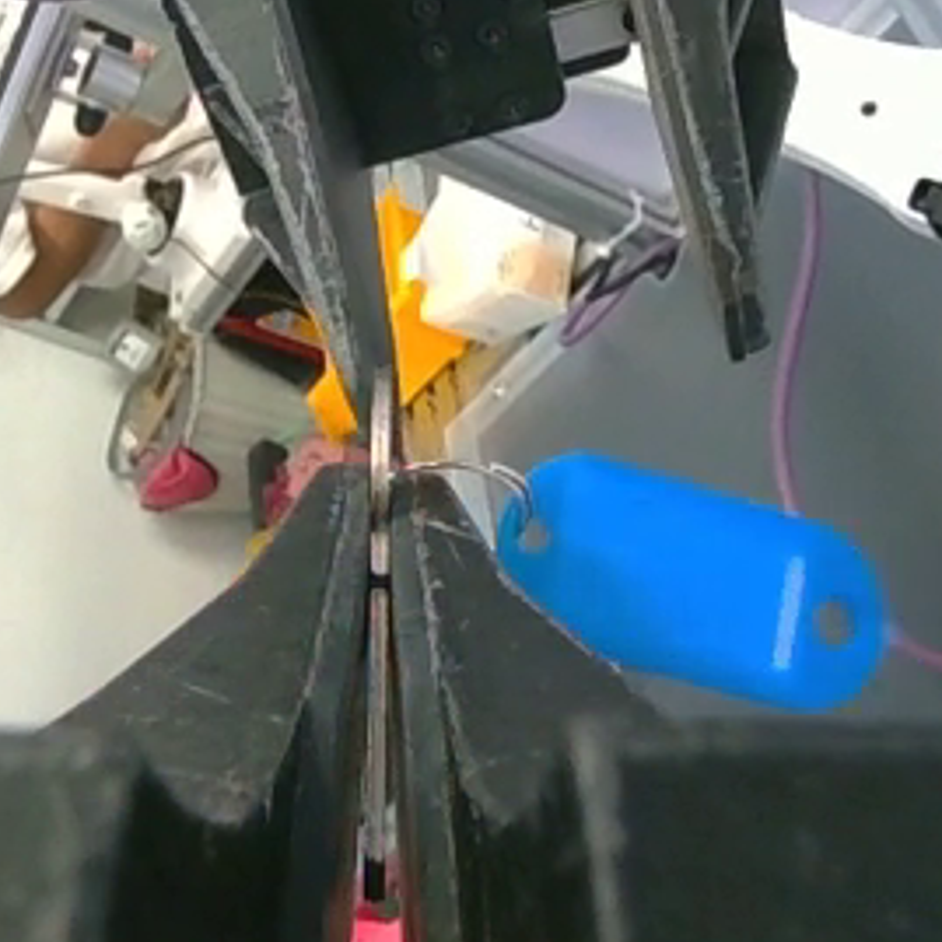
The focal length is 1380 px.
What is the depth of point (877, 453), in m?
0.682
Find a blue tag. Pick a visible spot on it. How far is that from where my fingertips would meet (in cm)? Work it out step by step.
Where the fingertips would meet: pixel (378, 491), depth ≈ 14.9 cm
Blue tag: pixel (681, 583), depth ≈ 15.7 cm
Forward = object depth − fingertip depth = 15.7 − 14.9 = 0.8 cm
Right of the fingertips ≈ 3.4 cm
Down from the fingertips ≈ 1.1 cm
Distance = √(forward² + right² + down²) = √(0.8² + 3.4² + 1.1²) = 3.7 cm
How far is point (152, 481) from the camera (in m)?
2.780
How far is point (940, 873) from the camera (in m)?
0.031
